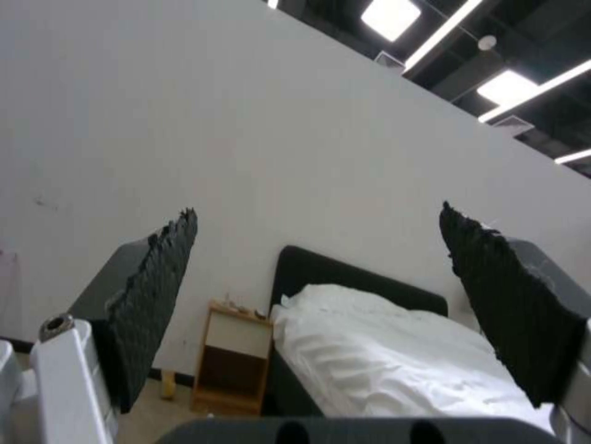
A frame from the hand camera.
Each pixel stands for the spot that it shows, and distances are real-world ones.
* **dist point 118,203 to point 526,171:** 3.3 m.
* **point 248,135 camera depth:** 2.0 m.
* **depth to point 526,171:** 2.7 m.
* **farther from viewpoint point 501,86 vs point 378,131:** Point 501,86.
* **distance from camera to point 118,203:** 1.8 m.
